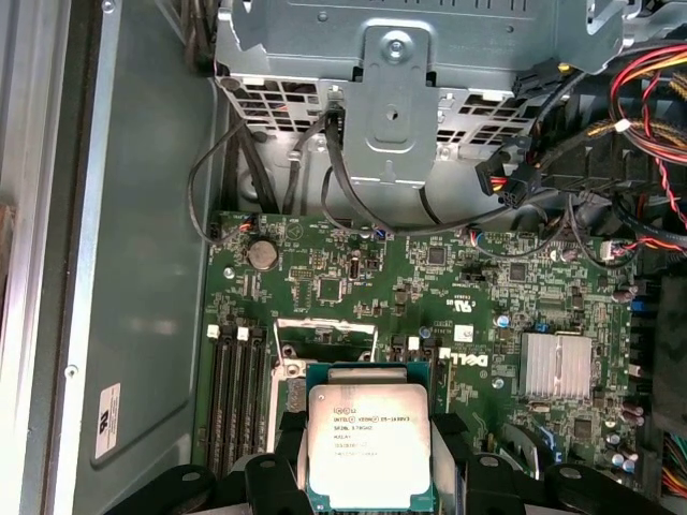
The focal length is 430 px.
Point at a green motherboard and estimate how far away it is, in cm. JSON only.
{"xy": [447, 306], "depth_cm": 30.0}
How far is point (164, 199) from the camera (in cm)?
23.2
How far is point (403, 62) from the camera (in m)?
0.225
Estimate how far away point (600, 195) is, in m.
0.254
